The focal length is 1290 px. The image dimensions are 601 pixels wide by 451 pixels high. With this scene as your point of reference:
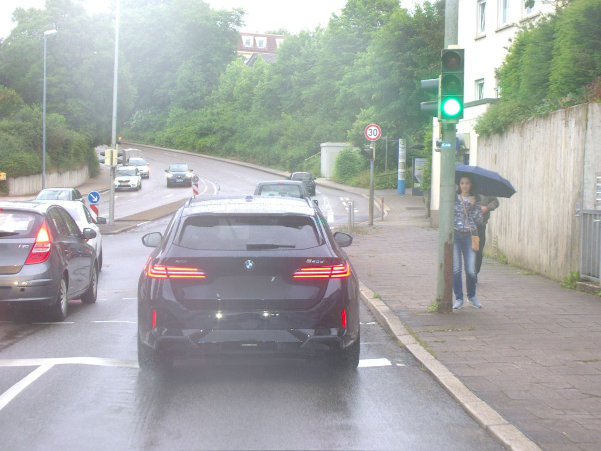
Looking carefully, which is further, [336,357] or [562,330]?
[562,330]

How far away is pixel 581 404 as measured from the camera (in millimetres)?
9236

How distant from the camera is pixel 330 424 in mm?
9577

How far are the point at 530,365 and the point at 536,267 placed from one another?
12.1 m

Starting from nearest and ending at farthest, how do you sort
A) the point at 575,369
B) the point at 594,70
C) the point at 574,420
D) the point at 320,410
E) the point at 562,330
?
the point at 574,420 → the point at 320,410 → the point at 575,369 → the point at 562,330 → the point at 594,70

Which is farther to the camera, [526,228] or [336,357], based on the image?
[526,228]

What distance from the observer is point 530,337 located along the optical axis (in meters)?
13.3

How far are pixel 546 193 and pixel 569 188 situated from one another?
202 centimetres

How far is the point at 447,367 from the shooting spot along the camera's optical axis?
36.8 ft

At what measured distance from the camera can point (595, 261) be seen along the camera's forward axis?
732 inches

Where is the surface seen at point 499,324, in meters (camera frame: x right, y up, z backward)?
(2.20, -1.09, -14.30)

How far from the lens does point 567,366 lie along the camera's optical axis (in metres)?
11.2

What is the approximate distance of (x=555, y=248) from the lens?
21.6 meters

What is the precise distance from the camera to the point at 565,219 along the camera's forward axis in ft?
68.2

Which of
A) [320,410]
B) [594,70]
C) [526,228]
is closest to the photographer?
[320,410]

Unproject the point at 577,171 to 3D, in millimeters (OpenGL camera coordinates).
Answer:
(4286, 836, -19960)

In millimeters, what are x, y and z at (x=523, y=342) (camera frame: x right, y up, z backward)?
(2212, -1156, -12812)

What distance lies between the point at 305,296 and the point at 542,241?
1345 centimetres

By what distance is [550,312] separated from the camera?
1564cm

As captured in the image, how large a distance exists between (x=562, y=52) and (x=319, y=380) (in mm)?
15276

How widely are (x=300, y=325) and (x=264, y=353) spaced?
39 centimetres

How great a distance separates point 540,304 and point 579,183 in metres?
3.61

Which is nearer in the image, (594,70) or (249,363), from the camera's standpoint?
(249,363)
